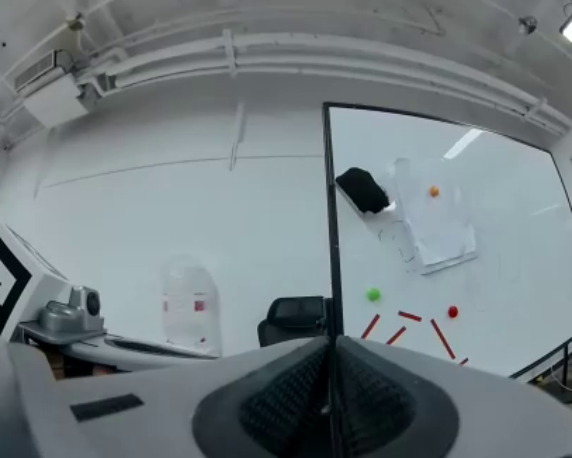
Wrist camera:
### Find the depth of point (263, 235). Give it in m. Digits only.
1.43

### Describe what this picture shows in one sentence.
A wide-angle view from a gripper shows a white-walled room with a whiteboard holding papers, colored magnets and red strips, plus a dark chair and some equipment on the left.

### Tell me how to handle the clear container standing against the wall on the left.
Grip it gently around its sides.

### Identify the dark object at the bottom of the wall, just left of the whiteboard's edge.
It is the back of a black chair.

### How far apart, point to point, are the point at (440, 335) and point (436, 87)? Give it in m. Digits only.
2.03

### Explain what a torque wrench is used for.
It tightens a bolt or nut to a specific torque.

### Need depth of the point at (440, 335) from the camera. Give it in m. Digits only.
0.39

